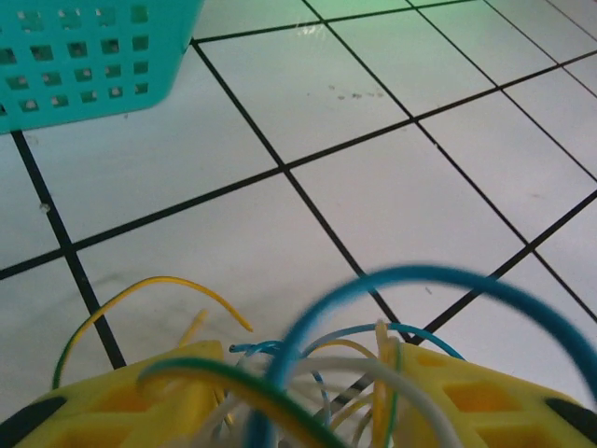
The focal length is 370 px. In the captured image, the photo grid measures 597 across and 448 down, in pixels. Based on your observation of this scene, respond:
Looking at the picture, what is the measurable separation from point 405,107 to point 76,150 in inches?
7.32

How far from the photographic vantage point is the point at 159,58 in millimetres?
147

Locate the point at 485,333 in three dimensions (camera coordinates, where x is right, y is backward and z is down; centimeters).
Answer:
(8.6, -16.6, 4.9)

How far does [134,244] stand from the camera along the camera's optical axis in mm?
145

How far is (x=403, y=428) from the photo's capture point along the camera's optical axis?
0.250 feet

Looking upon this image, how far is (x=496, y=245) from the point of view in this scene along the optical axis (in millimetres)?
195

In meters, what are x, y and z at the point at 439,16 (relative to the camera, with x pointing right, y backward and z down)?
(0.121, -0.310, -0.178)

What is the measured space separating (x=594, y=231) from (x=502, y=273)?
0.087 m

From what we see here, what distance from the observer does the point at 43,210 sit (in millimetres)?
142

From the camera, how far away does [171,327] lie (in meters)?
0.134

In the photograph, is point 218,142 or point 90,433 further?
point 218,142

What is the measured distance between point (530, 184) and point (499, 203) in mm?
35

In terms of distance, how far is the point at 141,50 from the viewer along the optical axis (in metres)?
0.139

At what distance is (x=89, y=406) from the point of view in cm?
6.2

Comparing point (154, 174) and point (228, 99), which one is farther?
point (228, 99)

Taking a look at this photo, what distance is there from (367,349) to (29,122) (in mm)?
166

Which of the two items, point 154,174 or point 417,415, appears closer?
point 417,415

